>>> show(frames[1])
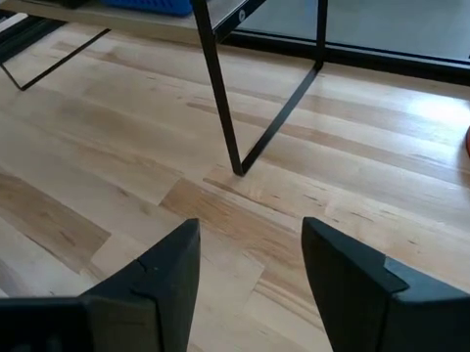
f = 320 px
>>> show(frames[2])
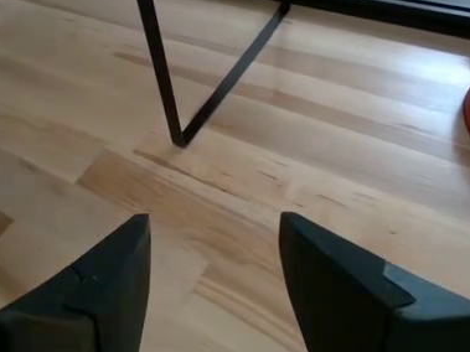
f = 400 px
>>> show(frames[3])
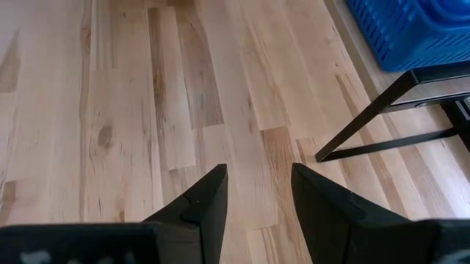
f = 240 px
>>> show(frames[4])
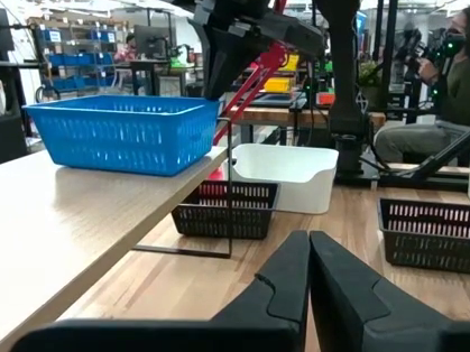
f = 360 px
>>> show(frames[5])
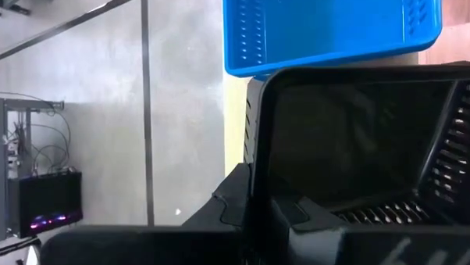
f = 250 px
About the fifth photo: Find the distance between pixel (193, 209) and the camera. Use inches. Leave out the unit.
63
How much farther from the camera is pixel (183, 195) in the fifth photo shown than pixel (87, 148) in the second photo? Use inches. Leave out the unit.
52
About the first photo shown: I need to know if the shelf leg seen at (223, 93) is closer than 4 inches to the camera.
No.
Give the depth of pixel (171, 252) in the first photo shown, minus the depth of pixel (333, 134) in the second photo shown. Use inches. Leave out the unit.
-9
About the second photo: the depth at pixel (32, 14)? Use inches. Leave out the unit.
17
